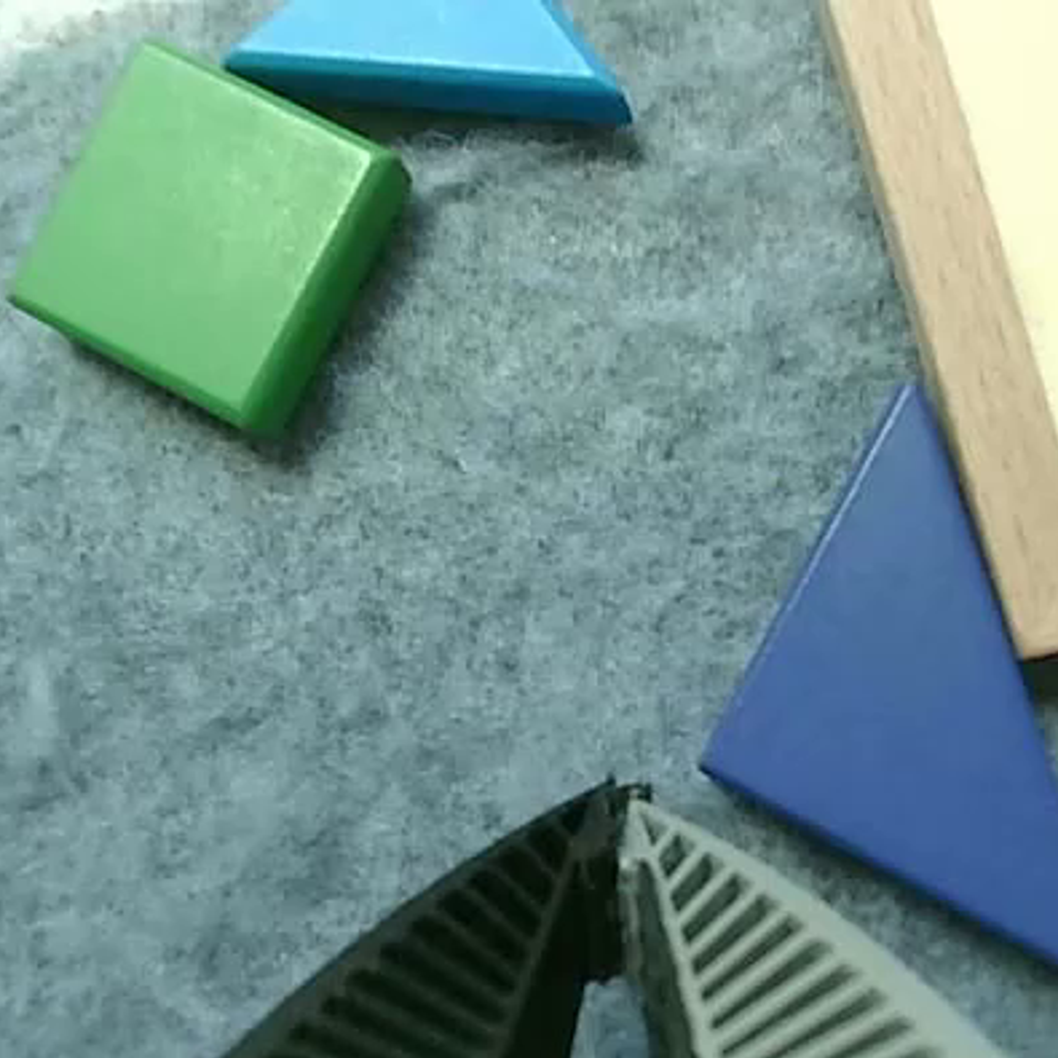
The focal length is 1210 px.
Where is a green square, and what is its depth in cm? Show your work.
Pixel: (215, 229)
Opposite edges: (139, 371), (283, 99)
Apparent span = √((283 − 139)² + (371 − 99)²) = 308 px
Actual span ≈ 3.4 cm
Depth = focal length × actual span / apparent span = 1210 × 3.4 / 308 = 13.4 cm
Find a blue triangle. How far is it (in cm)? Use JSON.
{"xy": [877, 724], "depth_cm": 12.4}
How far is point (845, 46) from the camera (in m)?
0.130
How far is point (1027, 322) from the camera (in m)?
0.130
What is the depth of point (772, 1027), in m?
0.090
